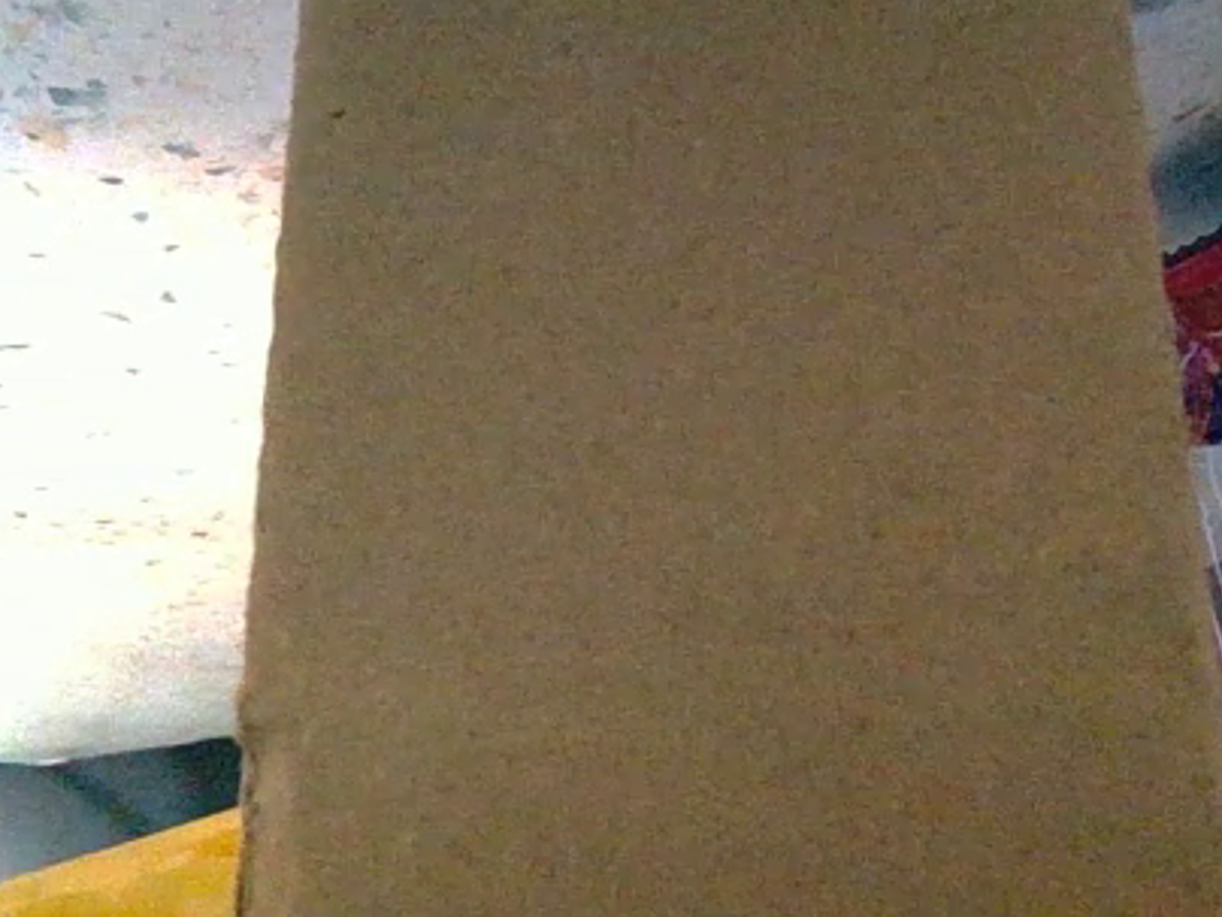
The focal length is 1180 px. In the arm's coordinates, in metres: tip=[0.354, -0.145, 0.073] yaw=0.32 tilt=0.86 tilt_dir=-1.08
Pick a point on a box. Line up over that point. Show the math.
Box: at (736, 739)
Spot straight below the gripper: (590, 130)
Offset right in the image ~ 0.003 m
Offset up in the image ~ 0.036 m, ignoring height (the point only appears below the landing spot because of the viewpoint)
Image right, in the arm's axes = (cos(yaw), sin(yaw)) = (cos(0.32), sin(0.32)) = (0.949, 0.315)
Image up, in the arm's axes = (-sin(yaw), cos(yaw)) = (-0.315, 0.949)
Move = offset right * image right + offset up * image up = 0.003 * (0.949, 0.315) + 0.036 * (-0.315, 0.949) = (-0.008, 0.035) m
New position = tip + move = (0.354, -0.145) + (-0.008, 0.035) = (0.346, -0.110) m
Distance to move = sqrt((-0.008)**2 + 0.035**2) = 0.036 m
Lined up before moving (within 0.02 m)? 0.036 >= 0.02, so no
